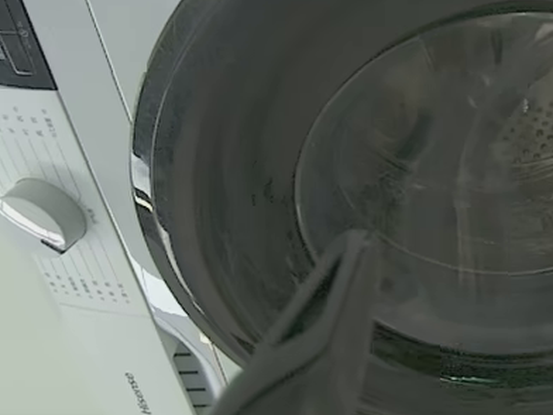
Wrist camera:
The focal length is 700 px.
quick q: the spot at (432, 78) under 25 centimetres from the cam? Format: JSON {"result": false}
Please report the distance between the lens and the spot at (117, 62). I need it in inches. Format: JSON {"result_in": 18.8}
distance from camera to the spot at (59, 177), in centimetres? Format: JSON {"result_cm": 56.2}
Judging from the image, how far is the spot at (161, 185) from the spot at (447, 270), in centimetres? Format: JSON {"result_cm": 23.3}
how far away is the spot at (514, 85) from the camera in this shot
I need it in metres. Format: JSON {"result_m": 0.450}
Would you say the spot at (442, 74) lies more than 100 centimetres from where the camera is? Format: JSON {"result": false}
